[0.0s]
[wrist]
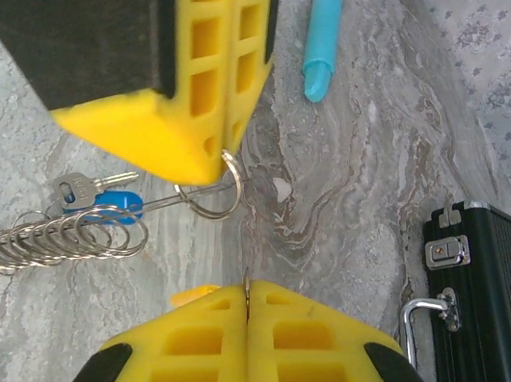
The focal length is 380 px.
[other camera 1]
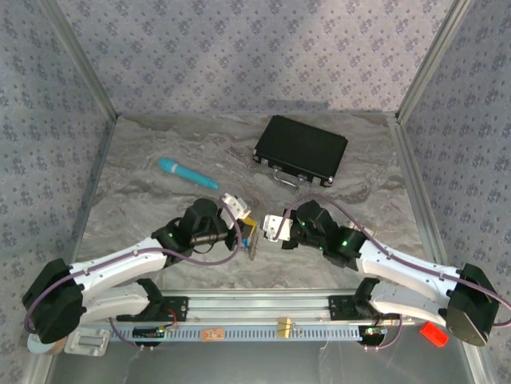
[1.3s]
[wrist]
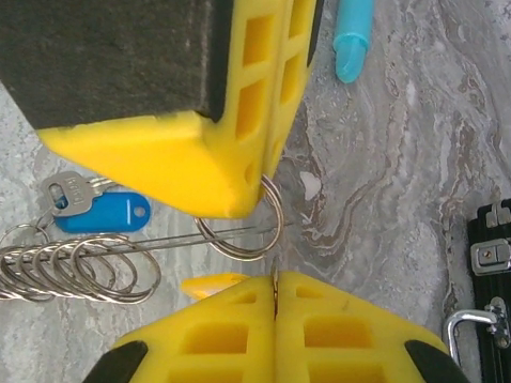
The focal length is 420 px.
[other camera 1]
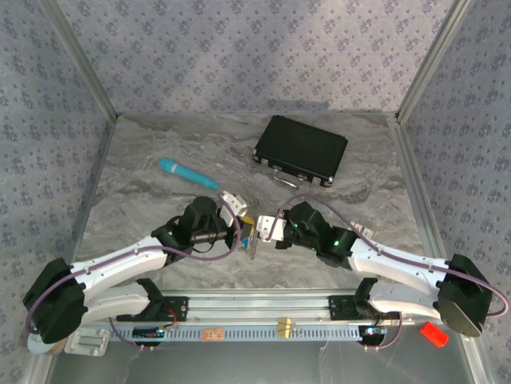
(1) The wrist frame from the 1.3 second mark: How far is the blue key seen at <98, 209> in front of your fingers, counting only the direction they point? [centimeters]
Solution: 11.0 centimeters
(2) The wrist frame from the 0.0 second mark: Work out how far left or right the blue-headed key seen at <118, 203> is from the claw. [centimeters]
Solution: Left 7.5 centimeters
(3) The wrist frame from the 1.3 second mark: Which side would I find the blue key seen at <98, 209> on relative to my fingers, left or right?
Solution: Left
